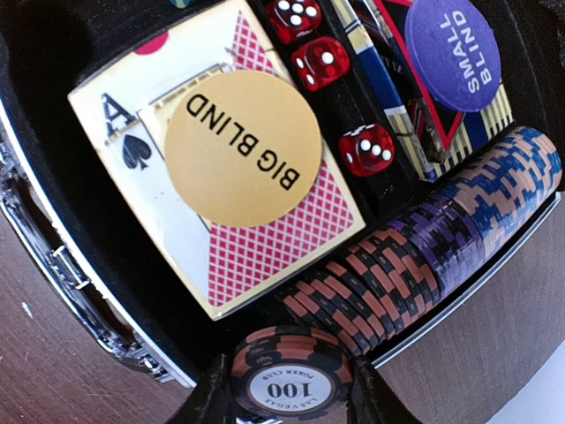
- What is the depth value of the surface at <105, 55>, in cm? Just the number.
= 8.4
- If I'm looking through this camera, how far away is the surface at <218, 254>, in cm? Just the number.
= 9.3
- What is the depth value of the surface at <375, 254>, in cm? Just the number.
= 9.9
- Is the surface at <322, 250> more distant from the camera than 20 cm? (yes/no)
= No
